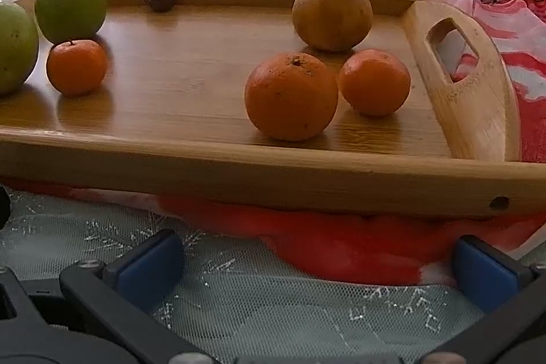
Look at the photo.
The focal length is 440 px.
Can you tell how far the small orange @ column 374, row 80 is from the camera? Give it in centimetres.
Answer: About 20.1 cm from the camera.
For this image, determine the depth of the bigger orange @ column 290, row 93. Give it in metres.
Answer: That's 0.176 m.
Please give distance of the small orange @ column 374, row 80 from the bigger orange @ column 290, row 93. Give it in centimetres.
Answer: Roughly 4.6 cm.
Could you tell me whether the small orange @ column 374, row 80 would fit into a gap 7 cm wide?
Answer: yep
